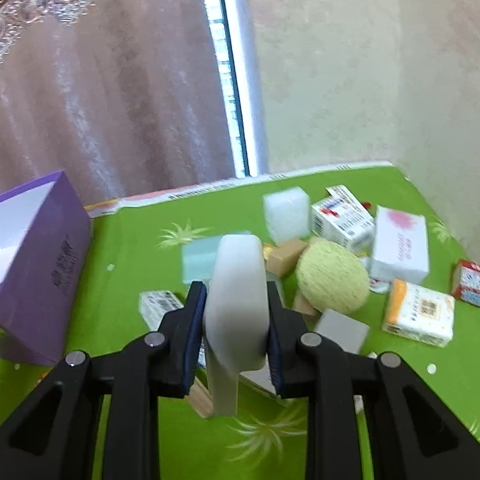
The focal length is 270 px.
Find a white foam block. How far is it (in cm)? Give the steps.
Position in the image: (236, 299)
Endpoints: (203, 322), (268, 332)
Span in pixels = sqrt((268 - 203)^2 + (332 - 322)^2) = 66 px
Real span ≈ 2.4 cm
Distance = focal length * real span / span in pixels = 270 * 2.4 / 66 = 9.8 cm
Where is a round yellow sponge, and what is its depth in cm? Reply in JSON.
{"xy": [331, 278], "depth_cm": 24.1}
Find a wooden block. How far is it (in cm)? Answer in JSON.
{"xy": [285, 256], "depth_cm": 27.2}
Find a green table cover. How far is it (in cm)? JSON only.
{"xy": [190, 457], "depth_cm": 16.7}
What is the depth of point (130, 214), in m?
0.40
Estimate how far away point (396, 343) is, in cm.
21.3
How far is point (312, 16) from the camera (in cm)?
27.7
